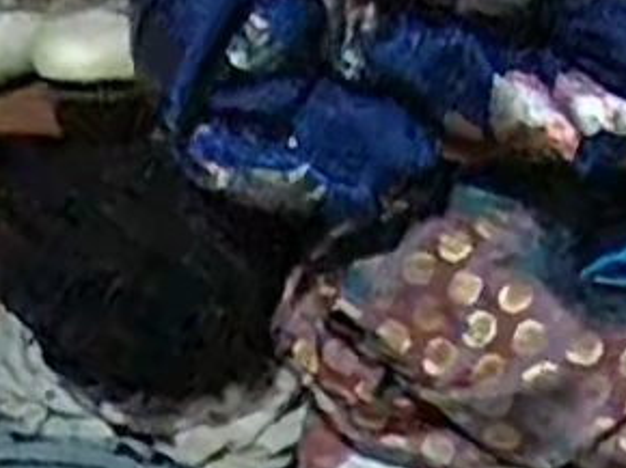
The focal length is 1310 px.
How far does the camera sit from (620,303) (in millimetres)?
609

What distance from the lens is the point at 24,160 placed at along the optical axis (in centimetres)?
70.3

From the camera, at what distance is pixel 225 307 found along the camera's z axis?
697mm

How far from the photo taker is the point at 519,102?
1.863 feet

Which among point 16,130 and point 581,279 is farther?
point 16,130

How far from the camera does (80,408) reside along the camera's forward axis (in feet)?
2.510

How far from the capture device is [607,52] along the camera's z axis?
0.540 meters

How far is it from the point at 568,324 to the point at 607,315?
0.067 ft

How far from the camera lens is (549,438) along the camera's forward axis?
1.985 feet

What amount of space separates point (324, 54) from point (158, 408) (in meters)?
0.258

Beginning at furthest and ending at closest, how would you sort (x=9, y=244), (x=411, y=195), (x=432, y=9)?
(x=9, y=244), (x=411, y=195), (x=432, y=9)

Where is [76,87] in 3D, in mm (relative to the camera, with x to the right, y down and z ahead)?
(-112, -70, 628)

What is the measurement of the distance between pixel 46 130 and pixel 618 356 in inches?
12.26

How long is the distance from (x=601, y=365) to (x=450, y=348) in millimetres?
69

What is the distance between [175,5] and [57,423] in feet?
0.998

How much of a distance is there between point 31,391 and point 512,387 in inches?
12.26

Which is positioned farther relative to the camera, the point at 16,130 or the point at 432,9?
the point at 16,130

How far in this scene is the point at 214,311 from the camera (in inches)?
27.57

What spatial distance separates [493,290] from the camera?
612 millimetres

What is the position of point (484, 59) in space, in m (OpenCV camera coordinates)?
(0.074, -0.076, 0.563)

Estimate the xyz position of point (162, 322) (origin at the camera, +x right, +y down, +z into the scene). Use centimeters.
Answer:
(-8.0, 4.7, 71.8)

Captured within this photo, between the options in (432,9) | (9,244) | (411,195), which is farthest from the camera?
(9,244)
